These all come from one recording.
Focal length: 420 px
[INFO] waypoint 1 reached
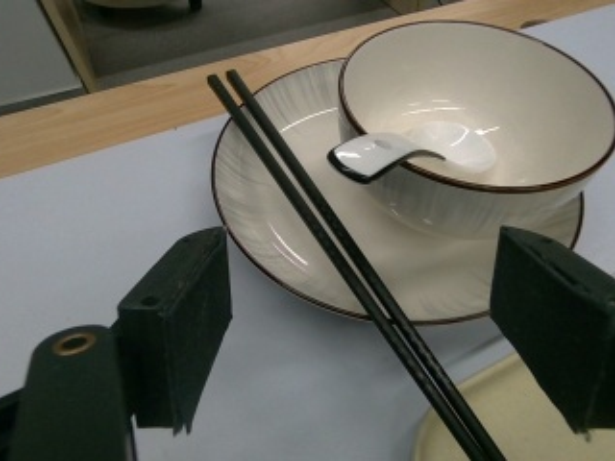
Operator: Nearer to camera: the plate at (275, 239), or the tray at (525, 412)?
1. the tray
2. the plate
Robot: 1
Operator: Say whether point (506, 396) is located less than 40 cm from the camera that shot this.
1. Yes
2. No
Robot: 1
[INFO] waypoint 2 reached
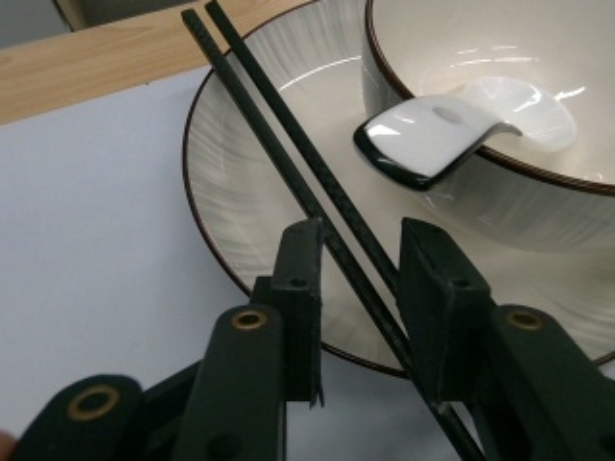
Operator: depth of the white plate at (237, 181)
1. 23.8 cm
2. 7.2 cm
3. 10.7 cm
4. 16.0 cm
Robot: 4
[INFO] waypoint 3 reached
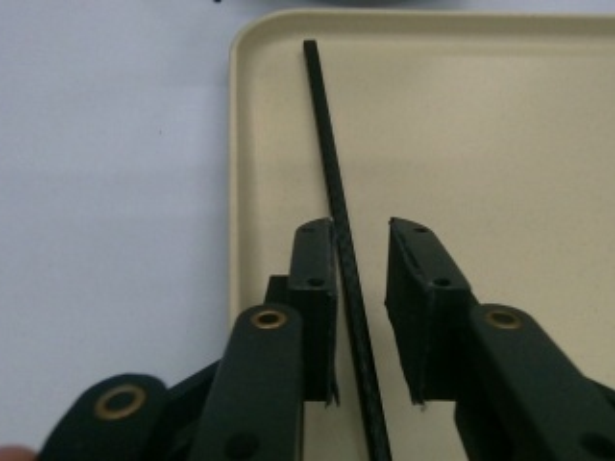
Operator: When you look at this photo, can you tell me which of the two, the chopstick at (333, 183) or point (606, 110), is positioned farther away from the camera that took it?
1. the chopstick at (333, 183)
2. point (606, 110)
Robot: 2
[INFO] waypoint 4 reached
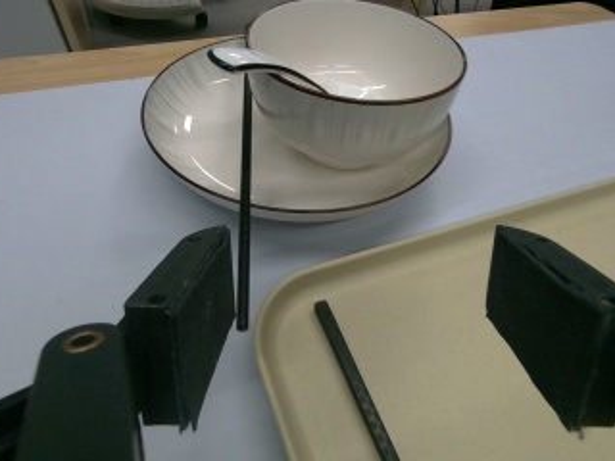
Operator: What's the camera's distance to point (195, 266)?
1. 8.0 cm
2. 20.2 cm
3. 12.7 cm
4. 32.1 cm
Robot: 1
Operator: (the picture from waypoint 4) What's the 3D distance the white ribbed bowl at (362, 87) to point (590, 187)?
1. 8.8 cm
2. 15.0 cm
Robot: 2
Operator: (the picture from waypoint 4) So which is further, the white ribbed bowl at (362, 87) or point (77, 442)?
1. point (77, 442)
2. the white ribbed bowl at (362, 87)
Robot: 2
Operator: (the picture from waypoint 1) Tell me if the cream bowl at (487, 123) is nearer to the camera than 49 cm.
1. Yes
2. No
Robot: 1
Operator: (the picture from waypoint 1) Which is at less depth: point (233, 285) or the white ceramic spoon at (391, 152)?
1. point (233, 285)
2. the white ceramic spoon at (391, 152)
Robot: 2
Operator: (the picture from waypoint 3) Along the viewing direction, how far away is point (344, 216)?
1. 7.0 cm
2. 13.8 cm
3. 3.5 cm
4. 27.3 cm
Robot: 2
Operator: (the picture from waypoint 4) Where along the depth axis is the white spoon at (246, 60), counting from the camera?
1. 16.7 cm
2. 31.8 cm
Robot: 1
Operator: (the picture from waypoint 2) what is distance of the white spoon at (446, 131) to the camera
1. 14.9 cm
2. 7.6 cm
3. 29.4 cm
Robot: 2
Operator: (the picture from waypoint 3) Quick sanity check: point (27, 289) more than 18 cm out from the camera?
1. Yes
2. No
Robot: 2
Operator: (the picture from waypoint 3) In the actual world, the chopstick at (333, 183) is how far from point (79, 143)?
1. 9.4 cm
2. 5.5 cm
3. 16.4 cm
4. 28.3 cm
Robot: 1
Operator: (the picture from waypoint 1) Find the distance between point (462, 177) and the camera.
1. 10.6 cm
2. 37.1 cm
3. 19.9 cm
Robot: 3
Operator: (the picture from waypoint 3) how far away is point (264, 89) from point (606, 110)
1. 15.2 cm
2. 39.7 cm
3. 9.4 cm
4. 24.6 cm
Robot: 1
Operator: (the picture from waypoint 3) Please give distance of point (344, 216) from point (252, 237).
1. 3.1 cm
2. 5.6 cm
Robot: 1
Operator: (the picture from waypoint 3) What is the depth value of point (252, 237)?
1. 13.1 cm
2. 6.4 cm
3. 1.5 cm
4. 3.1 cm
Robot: 1
